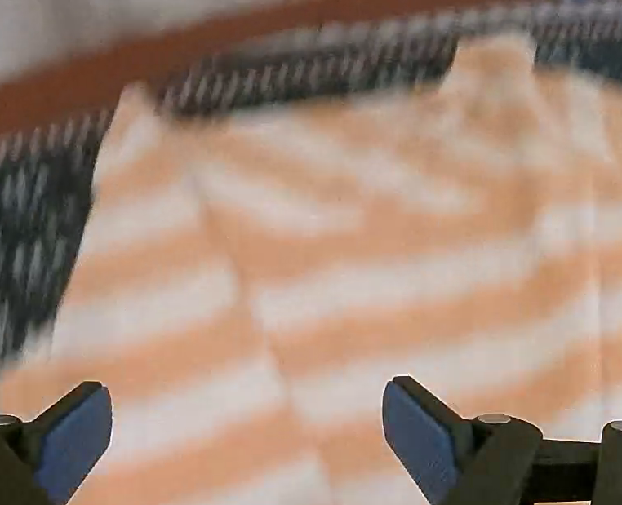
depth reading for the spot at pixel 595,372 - 0.245 m
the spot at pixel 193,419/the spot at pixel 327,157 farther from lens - The spot at pixel 327,157
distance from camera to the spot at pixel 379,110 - 0.338 m
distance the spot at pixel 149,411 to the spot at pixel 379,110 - 0.203 m
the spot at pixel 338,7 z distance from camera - 0.432 m
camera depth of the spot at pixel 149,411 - 0.240 m
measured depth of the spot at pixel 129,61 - 0.403 m
